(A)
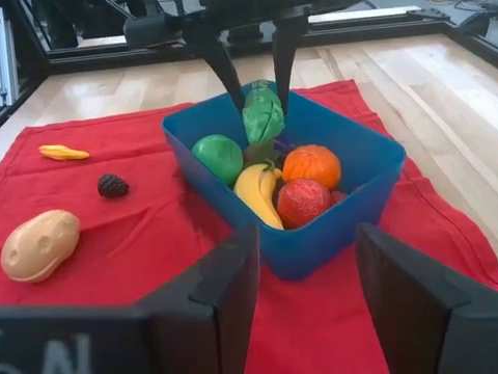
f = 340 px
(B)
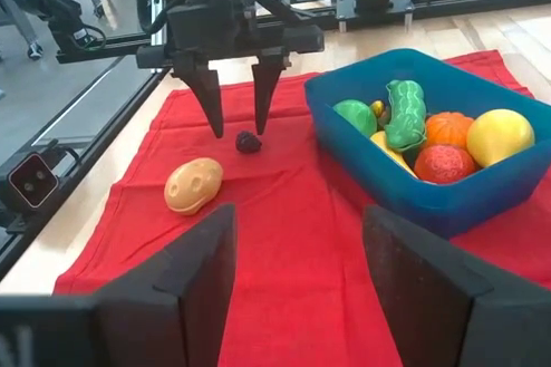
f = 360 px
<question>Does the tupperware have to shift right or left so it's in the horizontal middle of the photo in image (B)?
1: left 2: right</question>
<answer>1: left</answer>
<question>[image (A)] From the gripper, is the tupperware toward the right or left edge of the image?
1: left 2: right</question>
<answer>2: right</answer>
